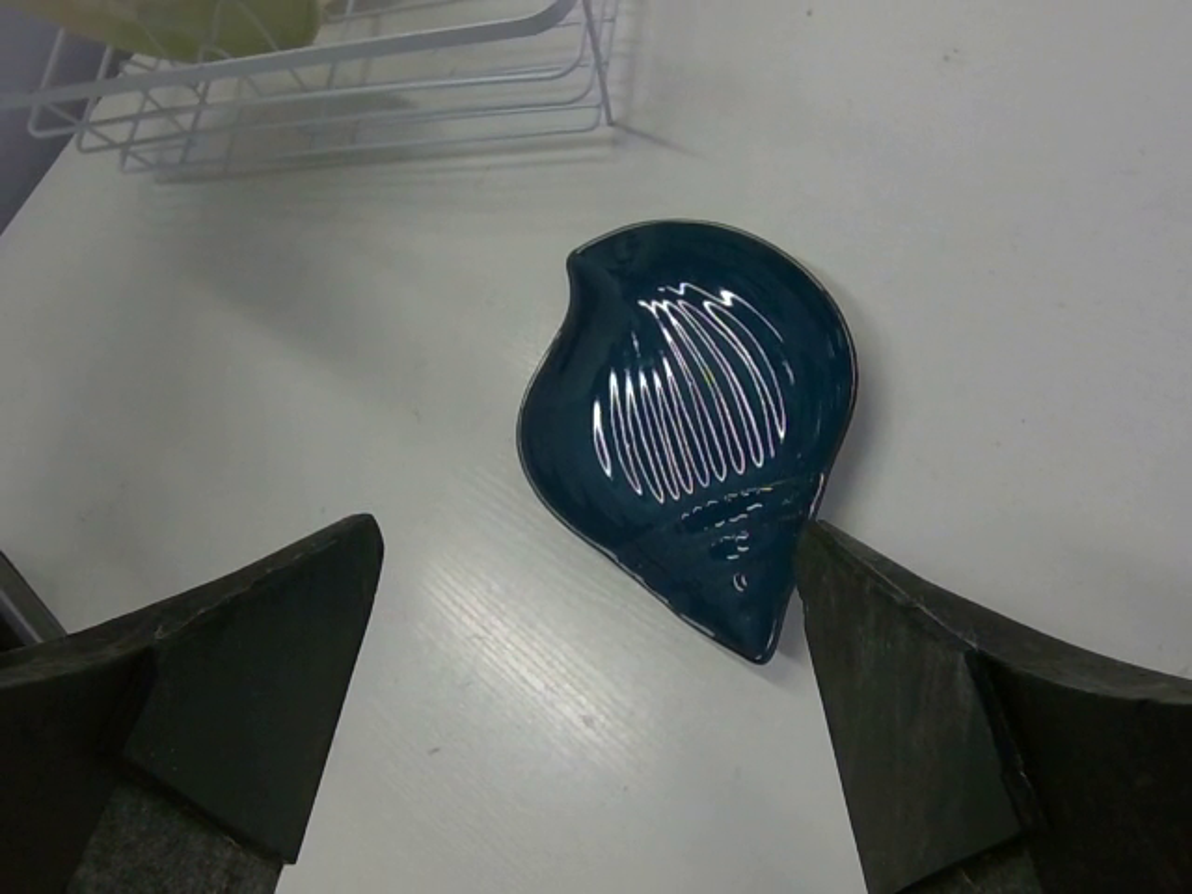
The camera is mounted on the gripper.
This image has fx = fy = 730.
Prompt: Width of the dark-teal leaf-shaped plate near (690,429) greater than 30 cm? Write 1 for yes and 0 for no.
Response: 0

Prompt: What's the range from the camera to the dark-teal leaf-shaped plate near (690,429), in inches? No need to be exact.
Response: Somewhere near 13 in.

